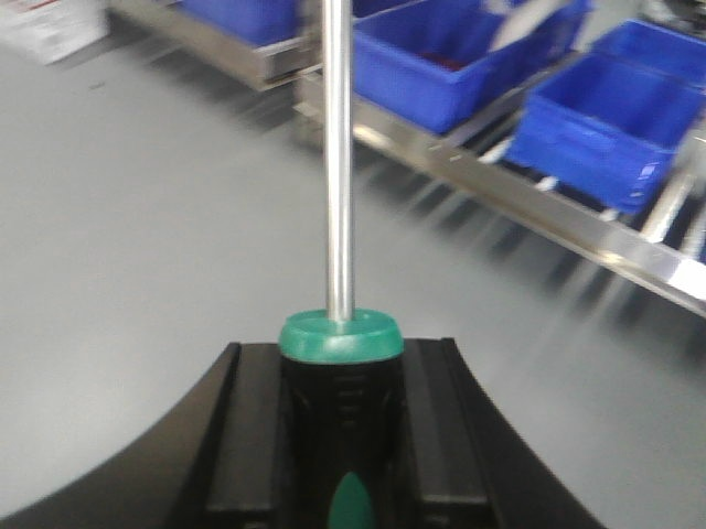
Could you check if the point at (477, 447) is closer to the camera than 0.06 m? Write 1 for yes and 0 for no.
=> 0
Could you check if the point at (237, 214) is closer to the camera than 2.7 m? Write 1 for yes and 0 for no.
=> 1
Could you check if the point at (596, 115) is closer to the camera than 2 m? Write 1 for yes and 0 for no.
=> 1
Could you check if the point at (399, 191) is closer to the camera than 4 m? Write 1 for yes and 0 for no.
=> 1
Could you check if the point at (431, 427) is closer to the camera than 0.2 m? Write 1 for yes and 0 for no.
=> 1
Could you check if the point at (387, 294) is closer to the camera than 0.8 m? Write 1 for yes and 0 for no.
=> 0
